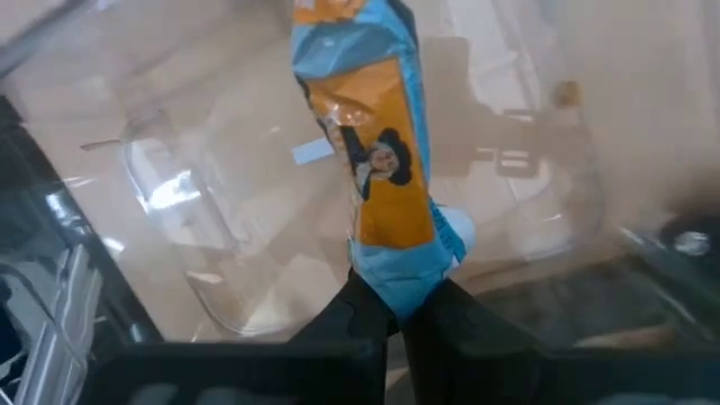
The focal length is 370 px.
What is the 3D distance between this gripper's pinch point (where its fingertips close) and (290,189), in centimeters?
10.1

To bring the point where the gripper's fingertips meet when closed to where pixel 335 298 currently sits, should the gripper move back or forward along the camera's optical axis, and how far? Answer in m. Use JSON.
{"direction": "back", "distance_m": 0.040}

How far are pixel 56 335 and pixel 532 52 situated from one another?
28.8cm

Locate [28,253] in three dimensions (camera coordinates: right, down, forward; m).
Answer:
(-0.205, 0.033, 0.223)

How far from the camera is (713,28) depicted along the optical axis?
0.14m

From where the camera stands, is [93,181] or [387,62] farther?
[93,181]

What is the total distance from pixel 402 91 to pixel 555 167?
131mm

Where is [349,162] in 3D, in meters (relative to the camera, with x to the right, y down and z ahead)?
(-0.002, -0.007, 0.068)

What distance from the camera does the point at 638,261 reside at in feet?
0.55

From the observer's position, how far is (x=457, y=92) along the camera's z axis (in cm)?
16.2

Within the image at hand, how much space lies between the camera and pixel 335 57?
0.210 ft

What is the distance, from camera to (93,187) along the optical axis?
220 mm

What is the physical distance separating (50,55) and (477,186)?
23.7 centimetres

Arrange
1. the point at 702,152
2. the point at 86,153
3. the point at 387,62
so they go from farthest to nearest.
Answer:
the point at 86,153 → the point at 702,152 → the point at 387,62

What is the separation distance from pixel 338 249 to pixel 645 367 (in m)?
0.17

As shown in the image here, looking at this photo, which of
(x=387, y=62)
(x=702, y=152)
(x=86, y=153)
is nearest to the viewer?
(x=387, y=62)

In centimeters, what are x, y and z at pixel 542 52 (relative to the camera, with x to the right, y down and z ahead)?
(7.7, -6.2, 15.1)

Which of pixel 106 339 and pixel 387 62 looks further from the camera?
pixel 106 339

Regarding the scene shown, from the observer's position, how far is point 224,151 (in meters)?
0.19

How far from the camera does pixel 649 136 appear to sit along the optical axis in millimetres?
154

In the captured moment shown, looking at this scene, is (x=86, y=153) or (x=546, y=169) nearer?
(x=546, y=169)

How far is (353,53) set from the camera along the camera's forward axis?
0.06 m

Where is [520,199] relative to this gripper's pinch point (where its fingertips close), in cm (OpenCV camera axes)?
(6.7, -1.9, 6.4)

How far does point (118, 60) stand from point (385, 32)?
0.19 metres

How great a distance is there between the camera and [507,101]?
16.0 cm

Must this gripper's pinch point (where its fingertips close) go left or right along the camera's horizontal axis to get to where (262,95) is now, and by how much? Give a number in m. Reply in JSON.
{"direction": "left", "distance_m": 0.058}
